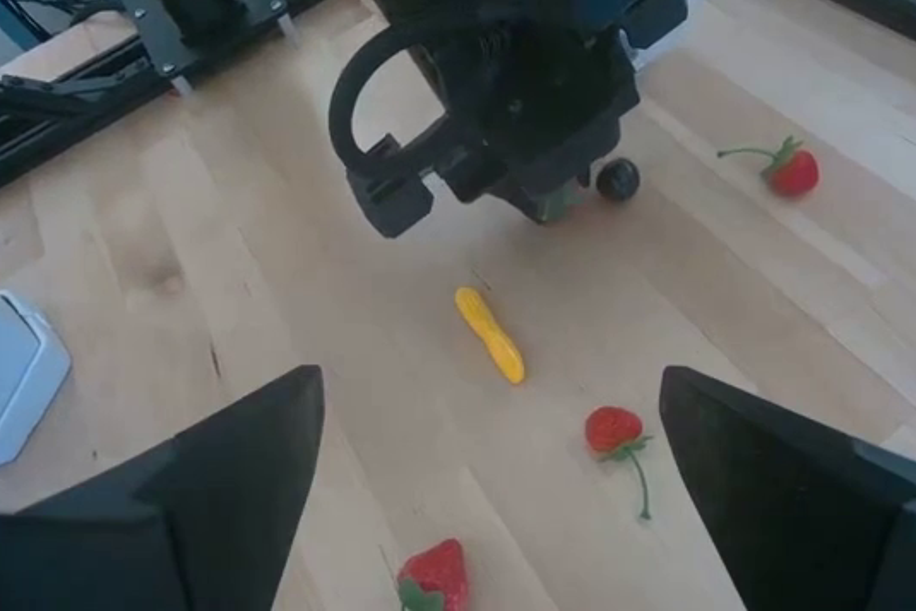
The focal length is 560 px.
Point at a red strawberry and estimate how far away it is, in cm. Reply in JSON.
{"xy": [432, 577], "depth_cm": 23.7}
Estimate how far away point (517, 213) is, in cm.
35.4
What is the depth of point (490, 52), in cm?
23.0
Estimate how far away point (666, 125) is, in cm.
36.1
